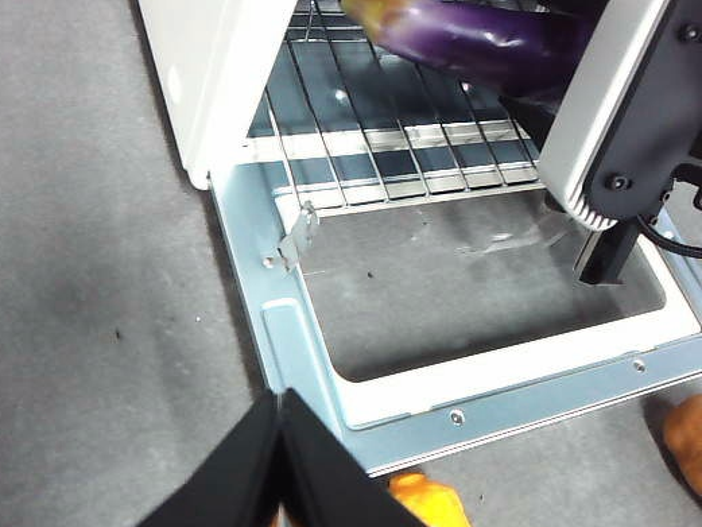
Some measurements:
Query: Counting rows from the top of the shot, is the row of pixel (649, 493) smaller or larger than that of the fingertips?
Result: larger
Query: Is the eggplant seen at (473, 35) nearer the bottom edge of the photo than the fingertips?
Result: no
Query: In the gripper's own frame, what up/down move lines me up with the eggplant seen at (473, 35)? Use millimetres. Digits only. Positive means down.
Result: -68
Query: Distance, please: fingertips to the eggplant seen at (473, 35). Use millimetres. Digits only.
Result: 207
